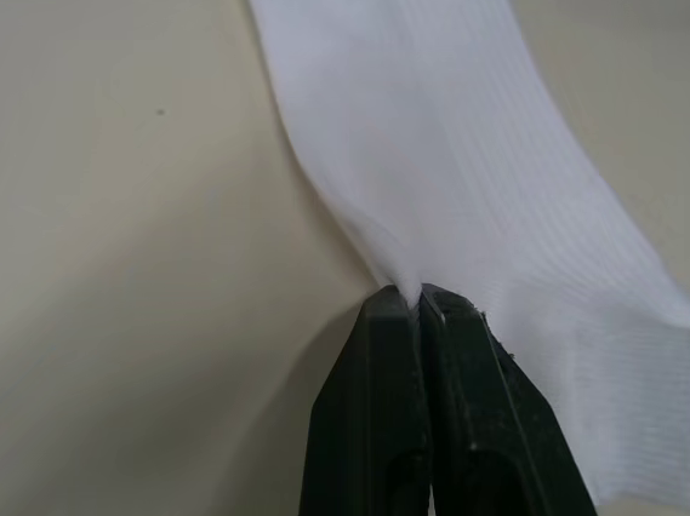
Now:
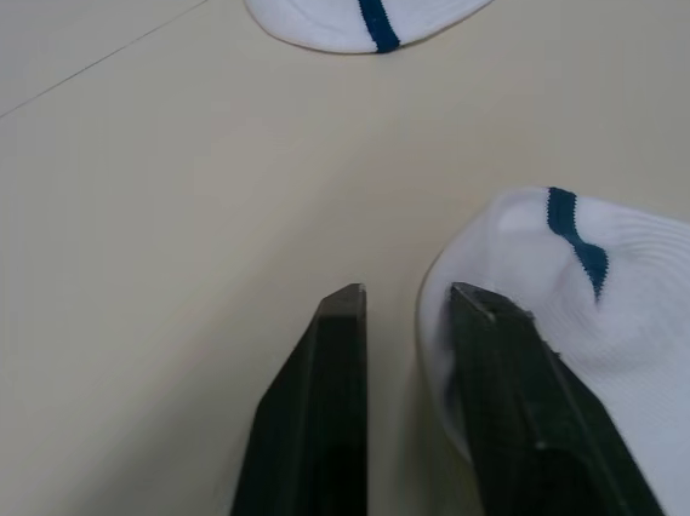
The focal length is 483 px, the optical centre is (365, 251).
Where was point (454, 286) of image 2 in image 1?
on the gripper
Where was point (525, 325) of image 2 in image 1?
on the gripper
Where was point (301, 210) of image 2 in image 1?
out of view
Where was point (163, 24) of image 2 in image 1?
out of view
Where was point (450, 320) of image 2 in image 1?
on the gripper
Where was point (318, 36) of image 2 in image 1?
out of view
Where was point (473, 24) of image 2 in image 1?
out of view
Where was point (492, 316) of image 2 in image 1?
on the gripper
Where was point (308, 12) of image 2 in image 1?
out of view
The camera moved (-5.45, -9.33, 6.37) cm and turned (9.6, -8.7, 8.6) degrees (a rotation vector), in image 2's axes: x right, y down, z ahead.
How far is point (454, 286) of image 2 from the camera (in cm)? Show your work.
In image 1: it moves with the camera, so can't triangulate
Depth by eye ≈ 9.9 cm
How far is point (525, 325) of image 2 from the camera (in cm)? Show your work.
In image 1: it moves with the camera, so can't triangulate
Depth by eye ≈ 7.5 cm
